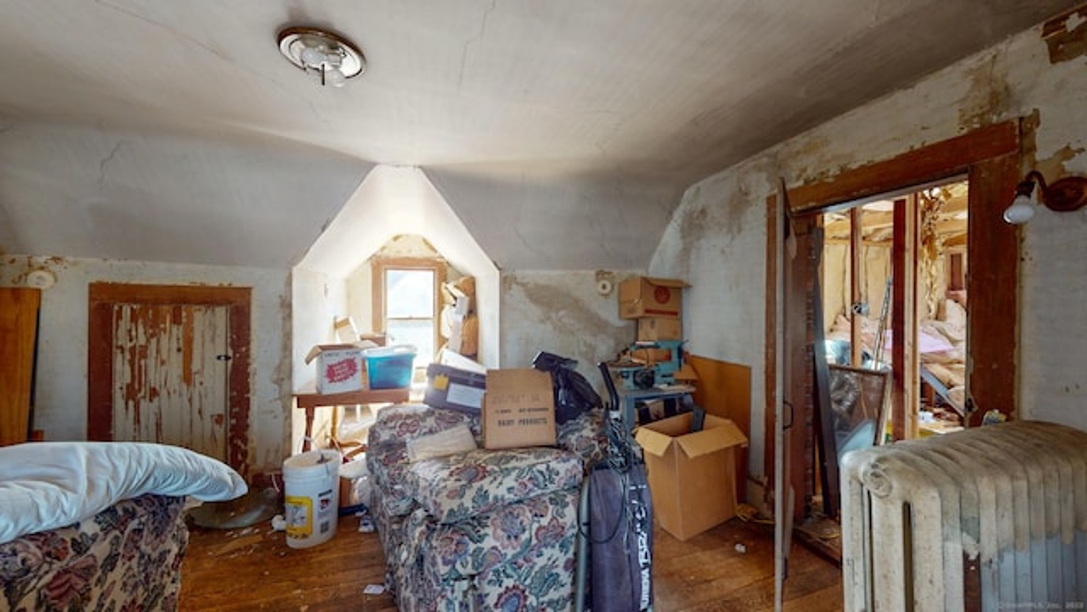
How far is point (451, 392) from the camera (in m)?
2.197
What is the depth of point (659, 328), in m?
3.053
